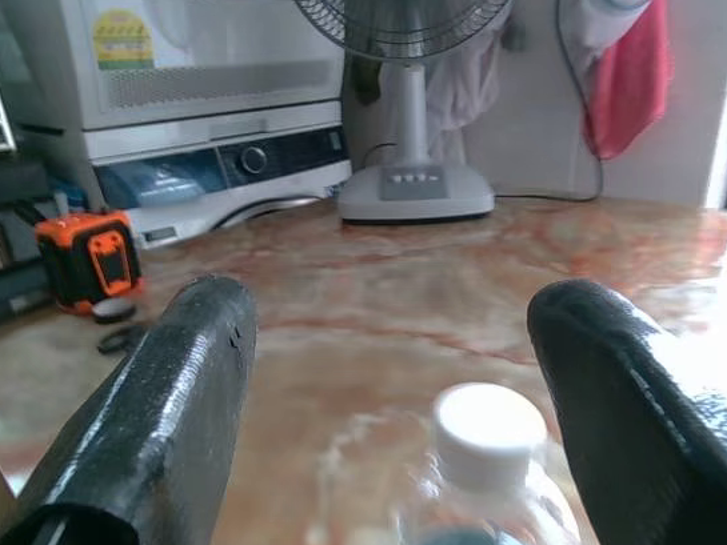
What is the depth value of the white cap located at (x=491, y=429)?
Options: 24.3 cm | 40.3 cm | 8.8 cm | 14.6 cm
14.6 cm
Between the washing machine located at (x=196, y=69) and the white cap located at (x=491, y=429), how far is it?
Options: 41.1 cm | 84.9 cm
84.9 cm
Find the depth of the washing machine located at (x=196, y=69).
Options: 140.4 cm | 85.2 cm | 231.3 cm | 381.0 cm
85.2 cm
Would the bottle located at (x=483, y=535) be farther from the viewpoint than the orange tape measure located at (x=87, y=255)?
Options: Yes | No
No
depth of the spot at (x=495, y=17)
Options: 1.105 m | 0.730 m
0.730 m
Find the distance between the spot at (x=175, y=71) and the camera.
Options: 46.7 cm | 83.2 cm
83.2 cm
